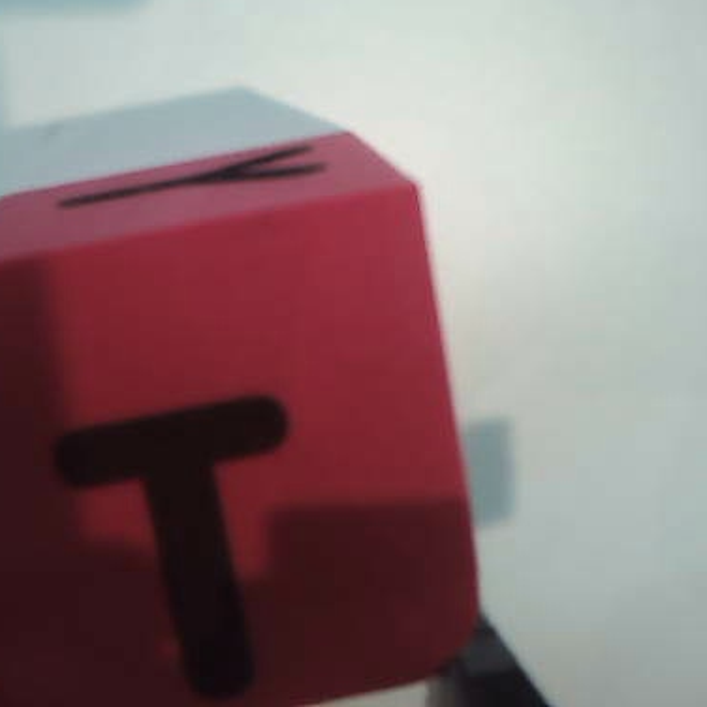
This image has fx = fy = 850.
up or down in the cam view to aim at the red letter block
Up

What's the camera depth reading for the red letter block? I need it in inches.
2.8 in

